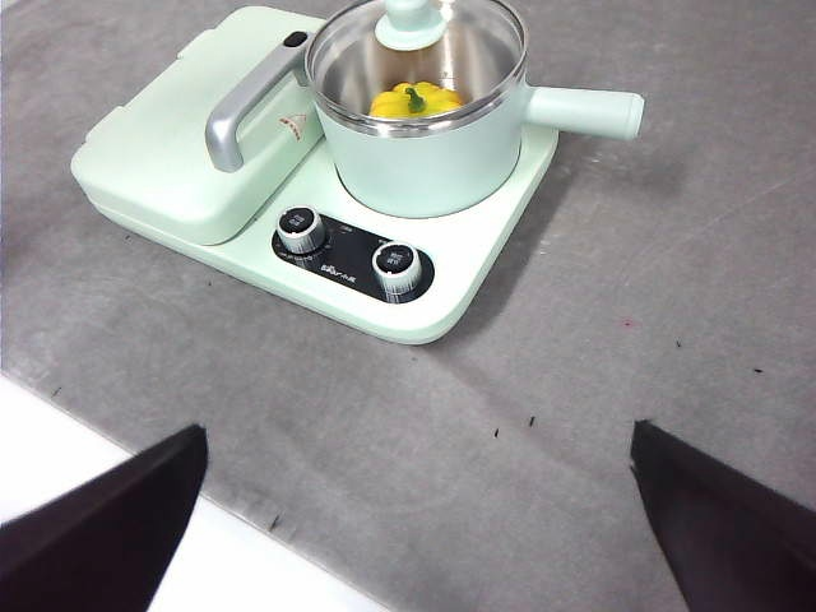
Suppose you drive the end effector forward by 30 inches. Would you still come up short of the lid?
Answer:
No
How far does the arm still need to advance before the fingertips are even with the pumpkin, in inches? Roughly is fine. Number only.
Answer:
14
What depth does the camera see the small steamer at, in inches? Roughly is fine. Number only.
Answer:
15
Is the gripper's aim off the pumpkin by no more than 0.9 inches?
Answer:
No
